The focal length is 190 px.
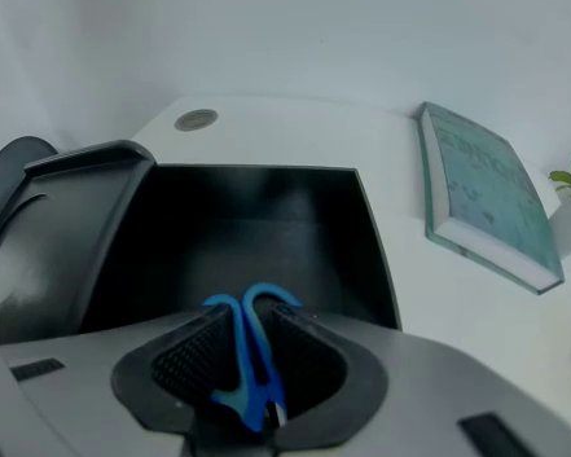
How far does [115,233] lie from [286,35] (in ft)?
1.047

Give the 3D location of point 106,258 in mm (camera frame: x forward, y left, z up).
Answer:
(64, 77, -15)

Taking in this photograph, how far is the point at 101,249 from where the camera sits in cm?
6.4

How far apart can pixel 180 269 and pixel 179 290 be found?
15 millimetres

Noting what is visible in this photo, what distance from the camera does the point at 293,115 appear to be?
25.4 centimetres

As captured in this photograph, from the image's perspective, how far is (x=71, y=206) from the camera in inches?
2.80

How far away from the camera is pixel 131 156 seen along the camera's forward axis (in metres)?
0.087

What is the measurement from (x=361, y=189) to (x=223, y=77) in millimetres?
319

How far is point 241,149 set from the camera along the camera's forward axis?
21.0 cm

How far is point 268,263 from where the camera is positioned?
13.5 cm

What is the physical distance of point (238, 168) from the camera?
103 mm

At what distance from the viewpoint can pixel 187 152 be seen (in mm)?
209

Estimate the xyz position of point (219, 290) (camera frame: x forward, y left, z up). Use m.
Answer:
(0.123, 0.043, -0.042)

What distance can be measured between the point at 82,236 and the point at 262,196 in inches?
4.15

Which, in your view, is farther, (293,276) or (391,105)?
(391,105)

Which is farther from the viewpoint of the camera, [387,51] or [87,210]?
[387,51]
